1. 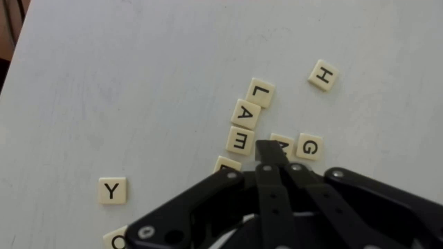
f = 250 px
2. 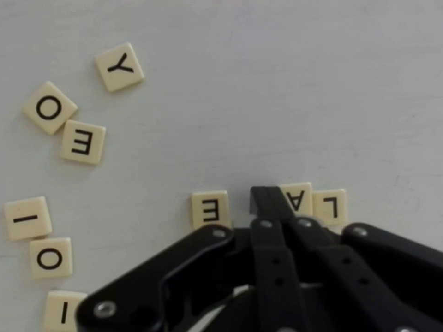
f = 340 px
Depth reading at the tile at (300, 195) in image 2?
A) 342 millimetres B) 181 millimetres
B)
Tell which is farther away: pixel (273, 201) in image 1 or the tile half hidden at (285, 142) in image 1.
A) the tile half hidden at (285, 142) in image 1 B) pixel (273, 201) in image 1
A)
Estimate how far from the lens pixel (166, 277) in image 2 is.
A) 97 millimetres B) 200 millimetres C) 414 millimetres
A)
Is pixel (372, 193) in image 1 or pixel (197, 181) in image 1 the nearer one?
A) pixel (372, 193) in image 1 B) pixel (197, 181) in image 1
A)
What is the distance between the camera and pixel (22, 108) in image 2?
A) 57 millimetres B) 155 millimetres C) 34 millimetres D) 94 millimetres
B)
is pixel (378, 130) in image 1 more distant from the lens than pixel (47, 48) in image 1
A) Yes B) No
A)
